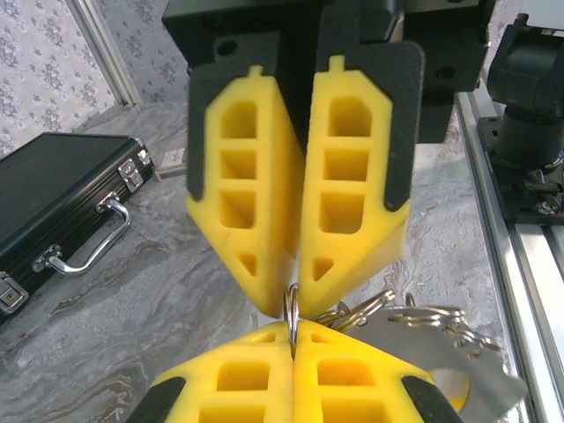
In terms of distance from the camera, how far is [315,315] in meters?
0.089

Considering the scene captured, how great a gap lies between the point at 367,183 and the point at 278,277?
0.036 m

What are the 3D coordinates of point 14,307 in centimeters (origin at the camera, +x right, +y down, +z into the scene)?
(-27.3, 9.6, 34.3)

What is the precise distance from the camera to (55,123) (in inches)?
26.77

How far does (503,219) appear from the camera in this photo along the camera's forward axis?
341mm

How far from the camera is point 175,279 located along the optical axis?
35.4cm

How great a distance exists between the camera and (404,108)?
0.265 feet

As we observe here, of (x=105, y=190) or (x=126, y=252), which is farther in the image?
(x=105, y=190)

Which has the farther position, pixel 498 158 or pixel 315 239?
pixel 498 158

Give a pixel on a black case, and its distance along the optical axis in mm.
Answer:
(53, 189), 403 mm

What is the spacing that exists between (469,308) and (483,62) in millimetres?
228

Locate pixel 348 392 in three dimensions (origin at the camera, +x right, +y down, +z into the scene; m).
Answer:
(0.011, 0.031, 0.059)

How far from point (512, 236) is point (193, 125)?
33.5cm

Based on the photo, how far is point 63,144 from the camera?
49.7 cm

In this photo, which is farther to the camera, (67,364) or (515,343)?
(67,364)

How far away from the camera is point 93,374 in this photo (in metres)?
0.290

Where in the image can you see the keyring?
(292,315)

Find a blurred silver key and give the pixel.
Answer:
(445,357)

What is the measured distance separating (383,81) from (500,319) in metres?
0.259

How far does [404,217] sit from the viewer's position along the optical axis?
0.080 metres
